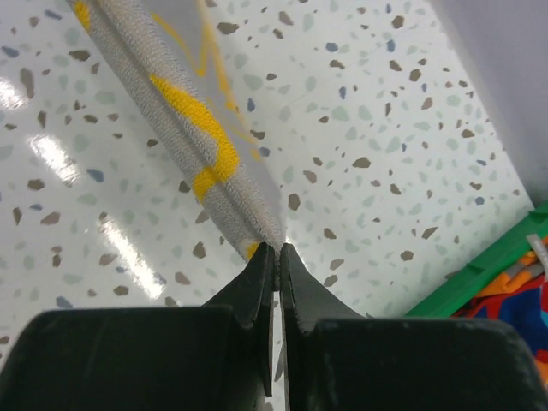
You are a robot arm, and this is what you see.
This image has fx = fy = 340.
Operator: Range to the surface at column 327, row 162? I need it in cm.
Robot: Roughly 42.4 cm.
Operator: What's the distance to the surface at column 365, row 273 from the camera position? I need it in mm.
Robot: Roughly 444 mm.
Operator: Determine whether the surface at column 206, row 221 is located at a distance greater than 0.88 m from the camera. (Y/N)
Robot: N.
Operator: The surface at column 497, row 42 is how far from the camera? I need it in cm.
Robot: Roughly 43.6 cm.
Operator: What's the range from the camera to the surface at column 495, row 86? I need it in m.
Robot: Roughly 0.470 m.
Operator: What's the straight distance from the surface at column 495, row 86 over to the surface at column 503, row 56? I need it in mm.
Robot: Roughly 42 mm.
